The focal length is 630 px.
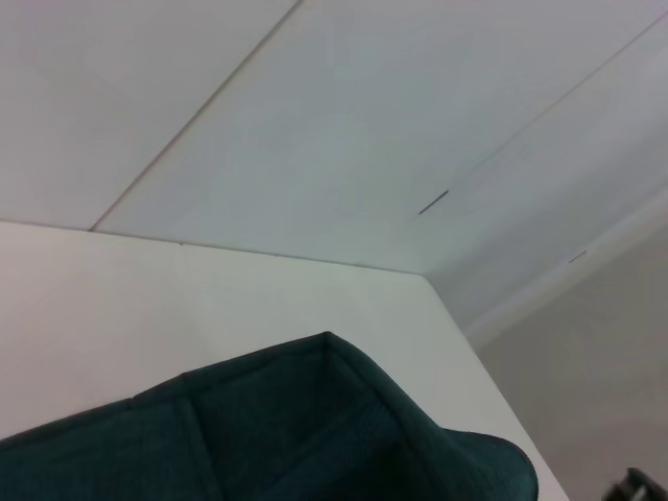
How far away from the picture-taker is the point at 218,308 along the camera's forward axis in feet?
1.72

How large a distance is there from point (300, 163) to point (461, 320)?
85.0 cm

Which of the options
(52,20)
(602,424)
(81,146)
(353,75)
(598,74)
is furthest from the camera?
(602,424)

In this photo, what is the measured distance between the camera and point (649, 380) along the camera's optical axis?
139.6 centimetres

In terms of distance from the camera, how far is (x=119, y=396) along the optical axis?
0.40 meters

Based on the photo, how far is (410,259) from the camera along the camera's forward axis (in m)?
0.85

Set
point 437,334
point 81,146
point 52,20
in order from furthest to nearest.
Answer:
1. point 437,334
2. point 81,146
3. point 52,20

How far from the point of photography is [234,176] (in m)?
0.49

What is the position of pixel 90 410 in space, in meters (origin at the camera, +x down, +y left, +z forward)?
(0.087, 0.132, 0.356)

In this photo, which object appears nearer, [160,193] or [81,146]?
[81,146]

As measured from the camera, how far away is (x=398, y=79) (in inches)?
18.81

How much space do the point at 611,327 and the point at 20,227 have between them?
1321mm

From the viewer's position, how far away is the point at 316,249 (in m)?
0.68

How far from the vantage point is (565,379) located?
4.849 ft

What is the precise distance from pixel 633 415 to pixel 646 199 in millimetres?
547

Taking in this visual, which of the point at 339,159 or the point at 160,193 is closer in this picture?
the point at 160,193

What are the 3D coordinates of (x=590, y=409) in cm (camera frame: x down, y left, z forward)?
(35.4, -59.3, 145.3)

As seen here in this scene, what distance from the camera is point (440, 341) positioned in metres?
0.83

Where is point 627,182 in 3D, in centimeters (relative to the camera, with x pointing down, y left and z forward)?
(-10.9, -45.9, 98.4)

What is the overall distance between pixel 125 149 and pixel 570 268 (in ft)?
3.62

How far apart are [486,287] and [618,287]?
45.0 cm

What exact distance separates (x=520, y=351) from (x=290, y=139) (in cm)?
119.5

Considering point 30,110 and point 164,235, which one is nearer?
point 30,110
